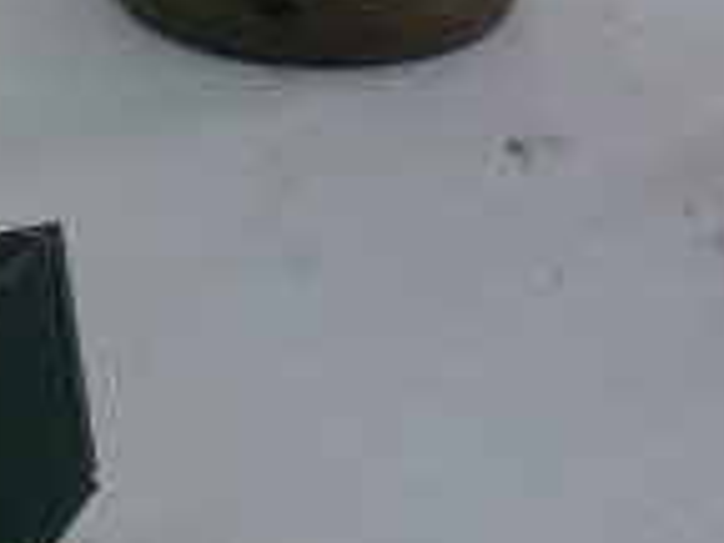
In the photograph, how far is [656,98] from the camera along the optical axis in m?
0.251

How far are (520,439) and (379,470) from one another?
2.2 centimetres

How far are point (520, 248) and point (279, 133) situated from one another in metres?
0.059

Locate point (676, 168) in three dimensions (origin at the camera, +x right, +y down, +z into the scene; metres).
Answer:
(0.068, -0.022, 0.227)

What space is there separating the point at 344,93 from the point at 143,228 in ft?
0.212

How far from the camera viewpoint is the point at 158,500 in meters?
0.153

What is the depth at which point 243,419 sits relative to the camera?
0.165m

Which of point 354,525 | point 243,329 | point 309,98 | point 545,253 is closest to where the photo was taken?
point 354,525

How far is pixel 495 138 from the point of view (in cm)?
23.3

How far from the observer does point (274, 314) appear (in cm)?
18.4

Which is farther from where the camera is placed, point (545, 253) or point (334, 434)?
point (545, 253)

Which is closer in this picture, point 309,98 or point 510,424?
point 510,424

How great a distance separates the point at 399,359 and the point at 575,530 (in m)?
0.042

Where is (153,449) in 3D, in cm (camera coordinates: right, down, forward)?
(-2.9, 2.5, 16.0)

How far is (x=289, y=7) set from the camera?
250 mm

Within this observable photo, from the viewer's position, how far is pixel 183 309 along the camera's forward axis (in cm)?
18.4

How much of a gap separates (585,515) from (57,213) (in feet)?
0.357

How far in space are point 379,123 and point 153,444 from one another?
0.327 feet

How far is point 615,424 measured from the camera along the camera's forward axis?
16.7 cm

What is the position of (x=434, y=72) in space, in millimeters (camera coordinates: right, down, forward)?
(18, -47, 255)

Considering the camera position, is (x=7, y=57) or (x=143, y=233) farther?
(x=7, y=57)

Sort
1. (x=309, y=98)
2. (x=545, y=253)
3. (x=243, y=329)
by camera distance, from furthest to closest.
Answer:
(x=309, y=98) > (x=545, y=253) > (x=243, y=329)

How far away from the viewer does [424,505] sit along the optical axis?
6.04 inches
